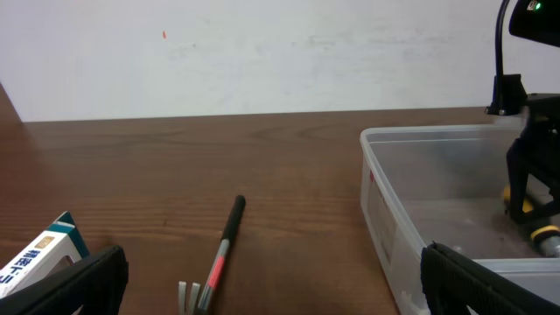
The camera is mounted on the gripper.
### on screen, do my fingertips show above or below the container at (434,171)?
Below

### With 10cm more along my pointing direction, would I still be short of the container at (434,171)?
Yep

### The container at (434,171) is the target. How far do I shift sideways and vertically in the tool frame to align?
Right by 18.5cm, down by 9.3cm

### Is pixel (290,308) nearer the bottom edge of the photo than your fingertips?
Yep

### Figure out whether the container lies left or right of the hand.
Right

